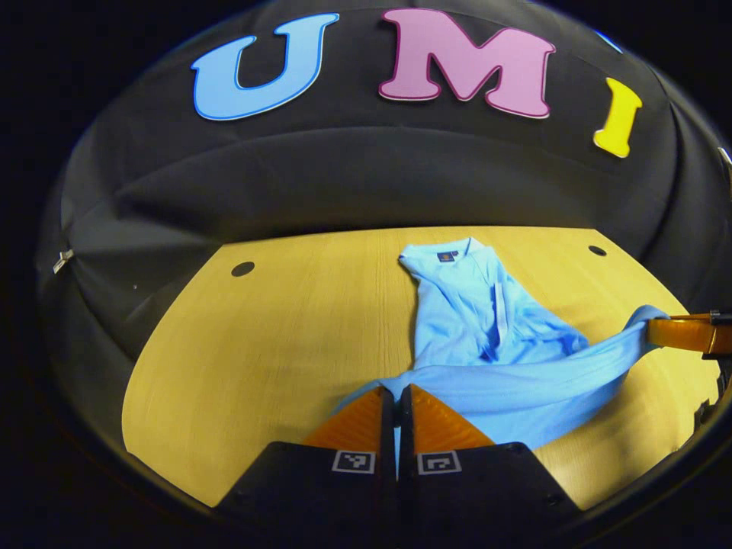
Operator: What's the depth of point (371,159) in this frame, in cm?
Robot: 40.7 centimetres
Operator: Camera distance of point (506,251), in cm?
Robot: 43.4 centimetres
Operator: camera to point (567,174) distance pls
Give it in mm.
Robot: 377 millimetres
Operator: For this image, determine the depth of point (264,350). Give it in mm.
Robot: 286 millimetres
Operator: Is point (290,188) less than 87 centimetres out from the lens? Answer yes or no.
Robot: Yes
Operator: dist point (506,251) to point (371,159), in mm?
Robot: 336 millimetres
